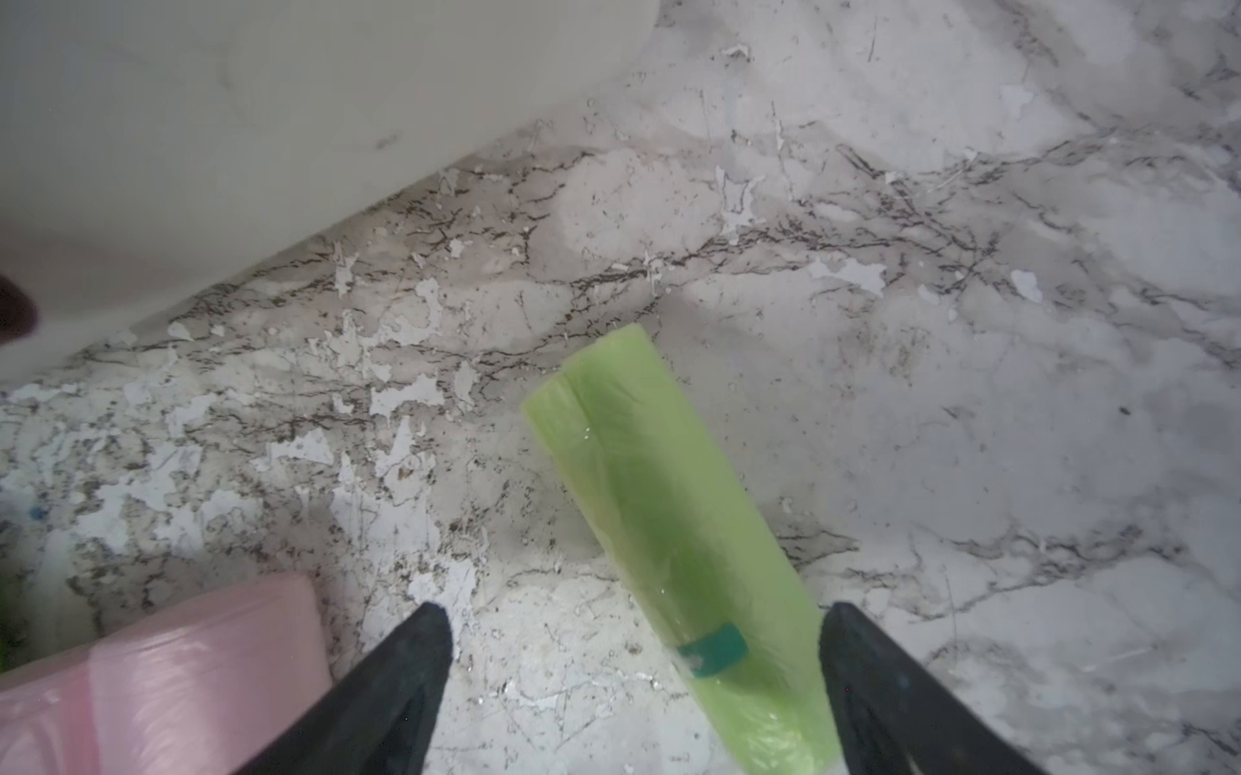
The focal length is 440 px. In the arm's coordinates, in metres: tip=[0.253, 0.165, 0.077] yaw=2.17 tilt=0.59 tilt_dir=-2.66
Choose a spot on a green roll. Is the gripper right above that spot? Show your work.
Green roll: pixel (678, 526)
Going straight down, the gripper lands at: (617, 583)
Gap right in the image: about 0.017 m
Gap up in the image: about 0.016 m
Image right, in the arm's axes = (cos(yaw), sin(yaw)) = (cos(2.17), sin(2.17)) = (-0.564, 0.826)
Image up, in the arm's axes = (-sin(yaw), cos(yaw)) = (-0.826, -0.564)
Move = gap right * image right + gap up * image up = 0.017 * (-0.564, 0.826) + 0.016 * (-0.826, -0.564) = (-0.023, 0.005) m
Goal = tip + move = (0.253, 0.165) + (-0.023, 0.005) = (0.230, 0.170) m
Length of the move = sqrt((-0.023)^2 + 0.005^2) = 0.024 m
Lined up (within 0.02 m)? 0.024 >= 0.02, so no
